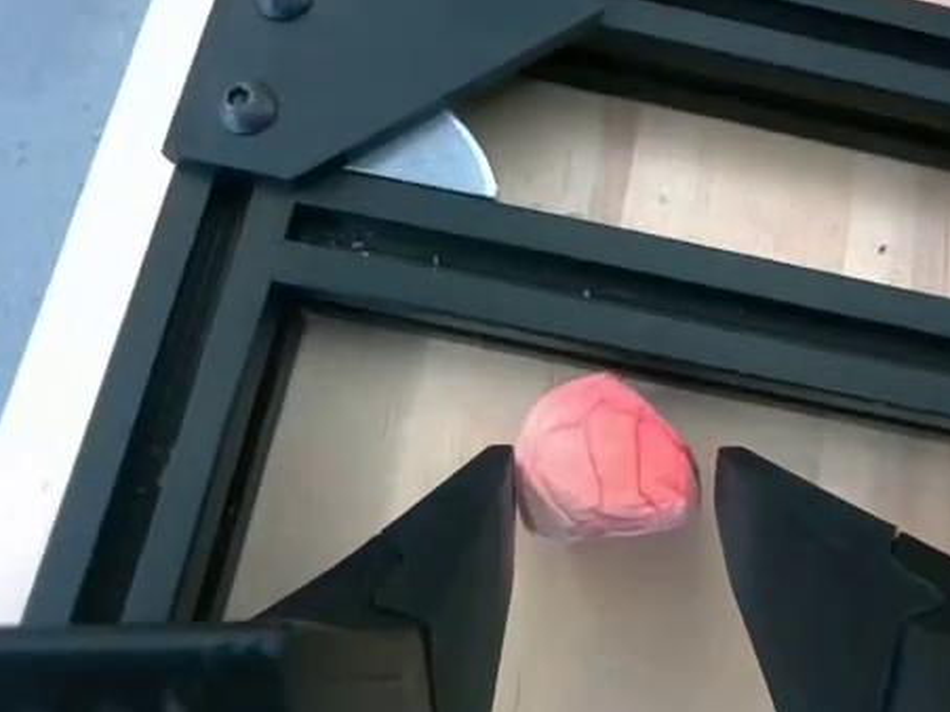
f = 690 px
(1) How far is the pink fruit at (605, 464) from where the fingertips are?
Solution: 0.7 cm.
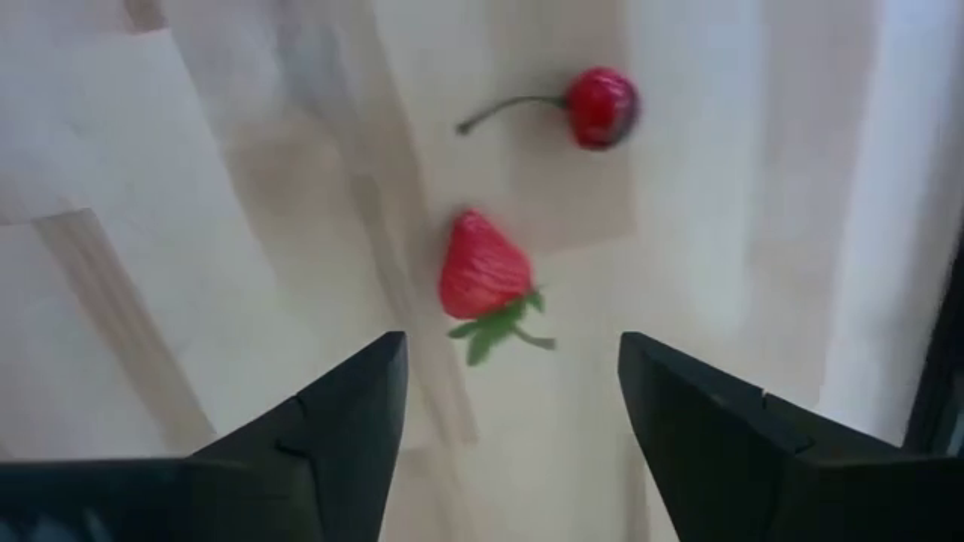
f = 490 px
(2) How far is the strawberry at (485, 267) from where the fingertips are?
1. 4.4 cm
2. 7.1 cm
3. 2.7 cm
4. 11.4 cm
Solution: 2.
